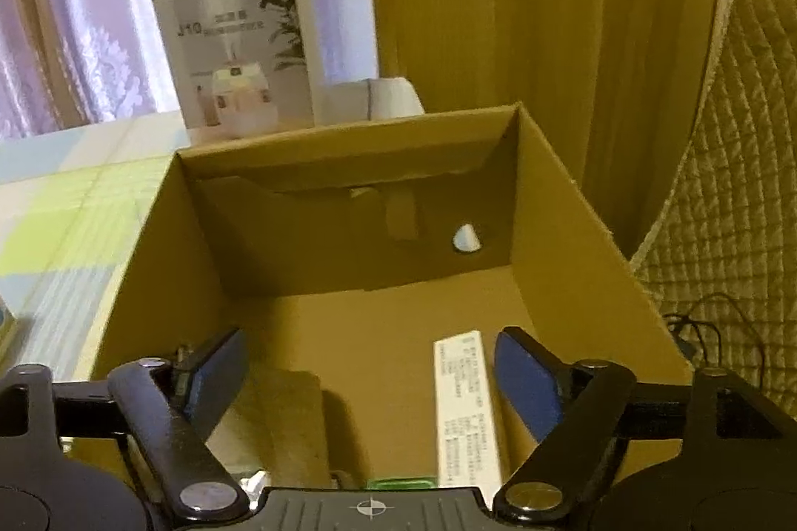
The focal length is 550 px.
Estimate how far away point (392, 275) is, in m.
0.381
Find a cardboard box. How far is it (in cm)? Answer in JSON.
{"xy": [316, 241], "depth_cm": 36.1}
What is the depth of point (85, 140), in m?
0.633
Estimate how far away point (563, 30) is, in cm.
66.2
